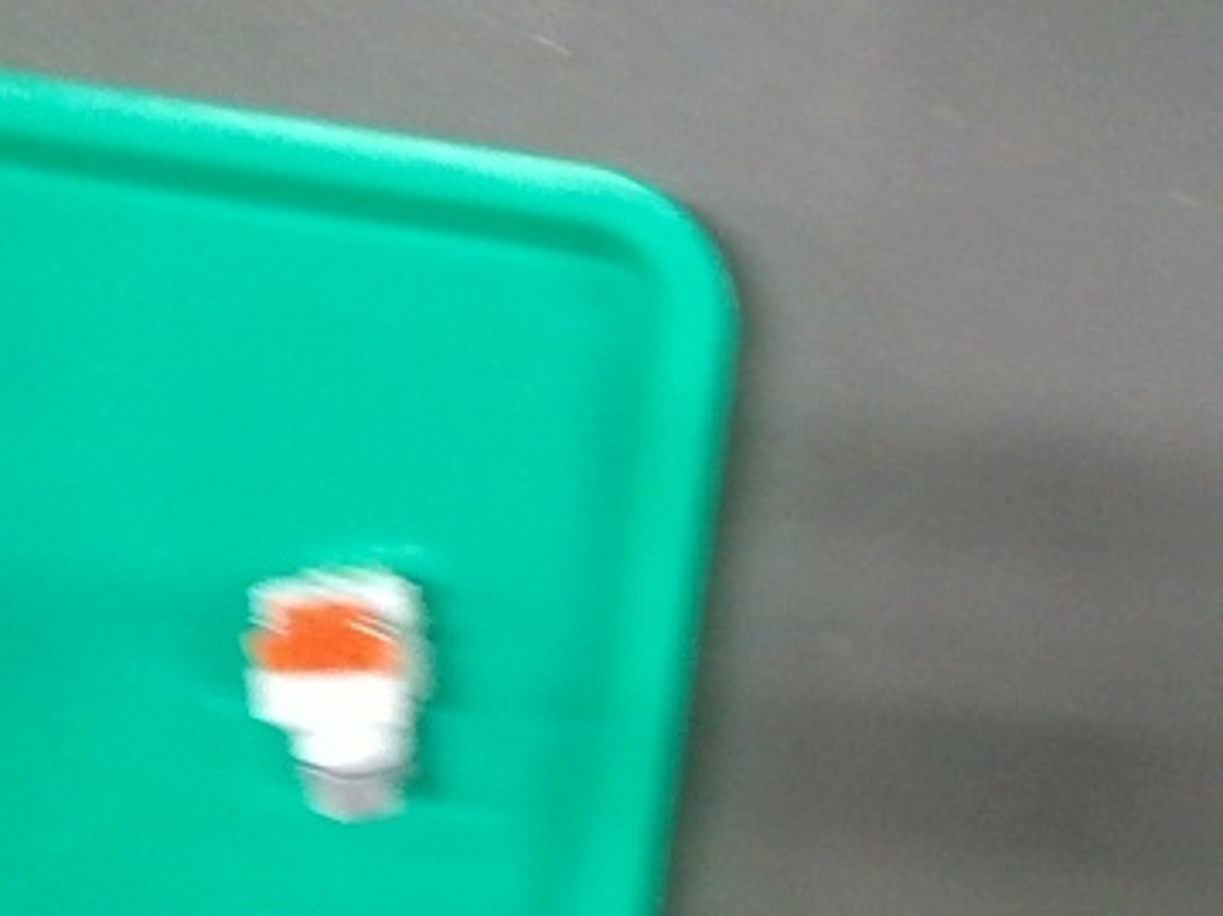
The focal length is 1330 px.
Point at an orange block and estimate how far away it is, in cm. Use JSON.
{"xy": [338, 675], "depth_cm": 34.3}
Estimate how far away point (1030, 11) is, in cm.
33.0
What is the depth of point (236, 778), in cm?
38.1
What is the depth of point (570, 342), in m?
0.349
